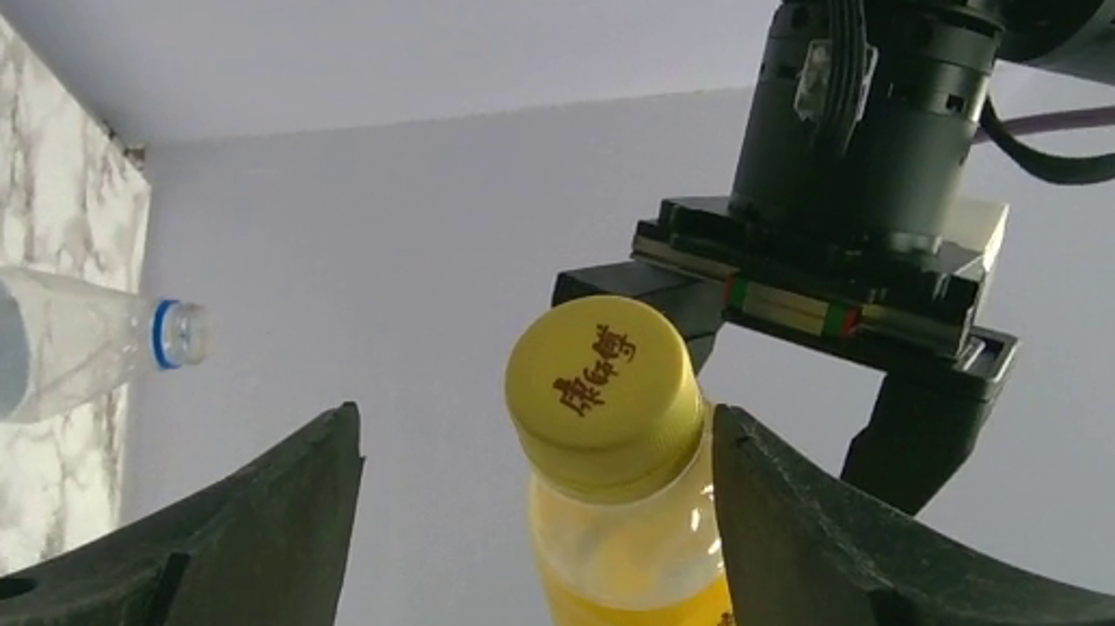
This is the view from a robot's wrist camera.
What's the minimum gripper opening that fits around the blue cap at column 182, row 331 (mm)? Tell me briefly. Looks like 24 mm.
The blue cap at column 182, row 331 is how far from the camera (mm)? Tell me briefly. That's 363 mm.
